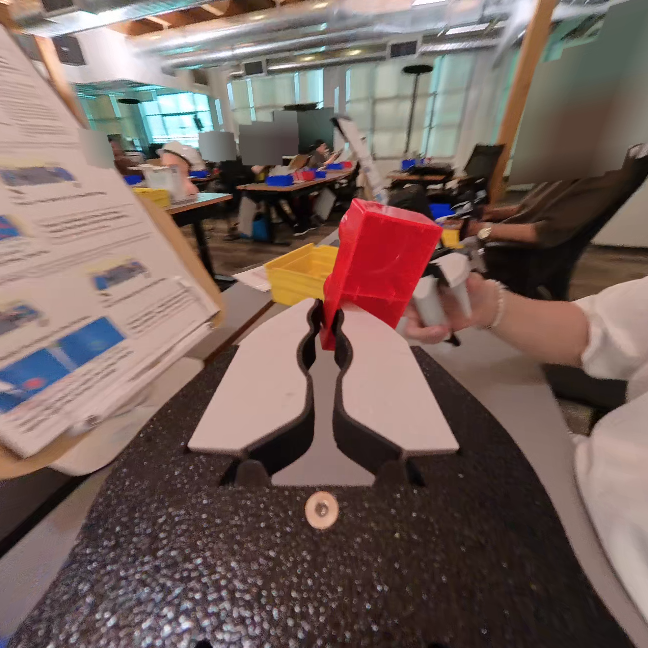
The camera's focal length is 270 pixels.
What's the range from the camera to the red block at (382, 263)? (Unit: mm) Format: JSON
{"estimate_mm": 105}
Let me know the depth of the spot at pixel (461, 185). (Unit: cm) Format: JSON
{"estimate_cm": 248.8}
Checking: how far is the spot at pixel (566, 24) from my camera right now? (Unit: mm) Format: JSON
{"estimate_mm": 3684}
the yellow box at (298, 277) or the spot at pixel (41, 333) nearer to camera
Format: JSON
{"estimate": "spot at pixel (41, 333)"}
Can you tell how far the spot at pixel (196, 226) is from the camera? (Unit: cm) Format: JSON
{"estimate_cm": 241.1}
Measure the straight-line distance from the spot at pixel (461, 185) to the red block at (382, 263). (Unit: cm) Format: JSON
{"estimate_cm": 296.0}
